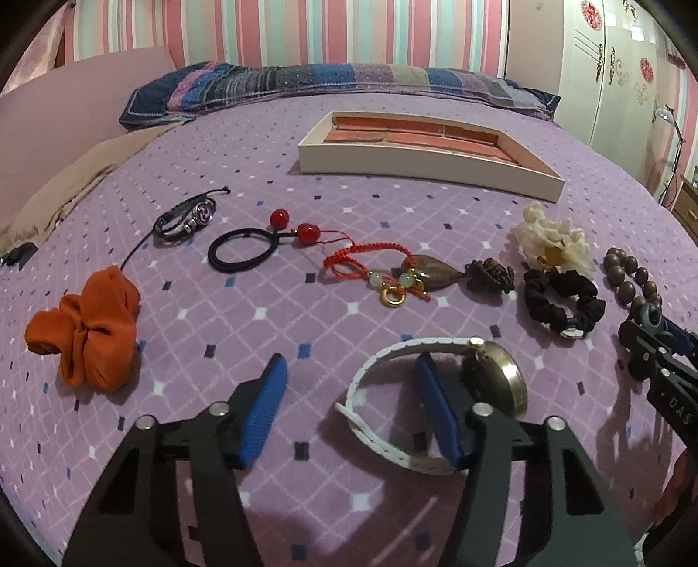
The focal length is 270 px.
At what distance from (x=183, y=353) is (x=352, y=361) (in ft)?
0.311

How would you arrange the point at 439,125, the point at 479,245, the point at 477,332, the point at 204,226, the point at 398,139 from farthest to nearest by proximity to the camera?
1. the point at 439,125
2. the point at 398,139
3. the point at 204,226
4. the point at 479,245
5. the point at 477,332

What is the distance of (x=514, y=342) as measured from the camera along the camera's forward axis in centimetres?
13.2

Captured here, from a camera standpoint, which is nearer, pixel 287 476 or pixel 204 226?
pixel 287 476

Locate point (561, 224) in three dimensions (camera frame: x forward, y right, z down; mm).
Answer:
(178, 187, -54)

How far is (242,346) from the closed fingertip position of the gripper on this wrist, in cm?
5.6

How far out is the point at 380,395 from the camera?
118mm

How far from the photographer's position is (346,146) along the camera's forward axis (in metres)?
0.257

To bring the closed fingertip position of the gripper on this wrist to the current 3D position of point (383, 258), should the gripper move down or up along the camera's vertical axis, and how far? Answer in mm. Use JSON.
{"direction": "up", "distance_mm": 53}

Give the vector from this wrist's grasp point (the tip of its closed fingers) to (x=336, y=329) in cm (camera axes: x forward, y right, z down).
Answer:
(0.9, -0.7, -1.2)

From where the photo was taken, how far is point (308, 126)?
467 mm

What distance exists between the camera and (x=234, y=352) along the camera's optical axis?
129mm

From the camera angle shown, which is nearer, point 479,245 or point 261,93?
point 479,245

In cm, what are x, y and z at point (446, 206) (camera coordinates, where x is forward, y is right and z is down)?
(23.0, 9.0, -7.3)

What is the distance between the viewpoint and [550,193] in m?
0.254

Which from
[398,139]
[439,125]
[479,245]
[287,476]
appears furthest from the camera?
[439,125]

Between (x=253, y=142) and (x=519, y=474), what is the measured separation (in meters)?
0.548

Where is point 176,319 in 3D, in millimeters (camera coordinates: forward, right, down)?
(142, -108, 21)

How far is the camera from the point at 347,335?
0.451 ft

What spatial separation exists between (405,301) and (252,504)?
13.5cm

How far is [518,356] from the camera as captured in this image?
127mm

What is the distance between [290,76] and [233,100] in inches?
10.06

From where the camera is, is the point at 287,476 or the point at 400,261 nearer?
the point at 287,476

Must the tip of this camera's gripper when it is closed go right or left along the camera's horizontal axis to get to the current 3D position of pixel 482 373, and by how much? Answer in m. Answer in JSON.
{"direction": "right", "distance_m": 0.056}

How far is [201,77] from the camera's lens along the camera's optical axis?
0.864 meters

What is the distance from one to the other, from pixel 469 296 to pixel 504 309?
0.025 meters

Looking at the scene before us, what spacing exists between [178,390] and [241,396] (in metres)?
0.063
